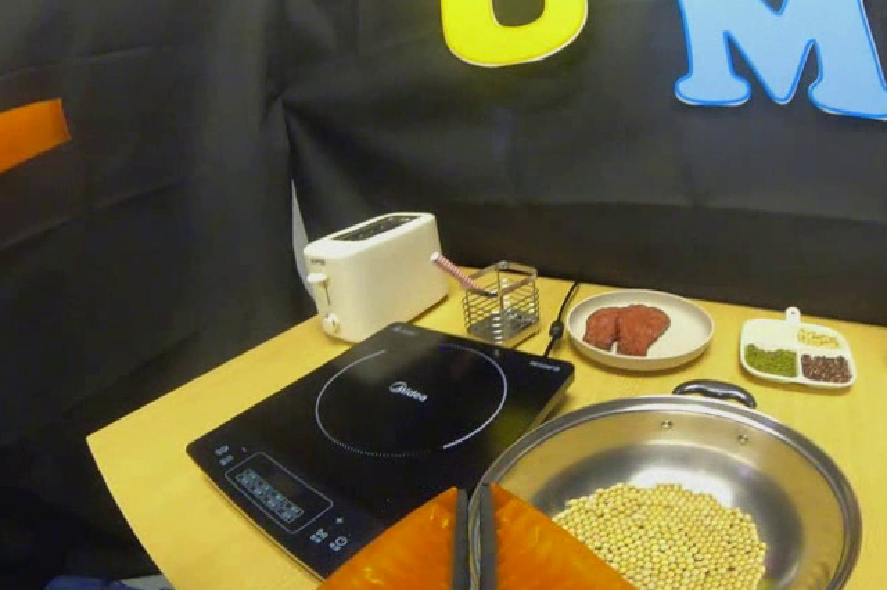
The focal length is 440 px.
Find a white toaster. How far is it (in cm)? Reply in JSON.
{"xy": [379, 281], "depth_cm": 64.9}
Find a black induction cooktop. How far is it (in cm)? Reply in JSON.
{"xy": [390, 427], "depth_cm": 39.4}
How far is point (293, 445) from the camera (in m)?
0.370
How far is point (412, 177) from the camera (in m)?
0.926
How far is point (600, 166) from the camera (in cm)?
68.8
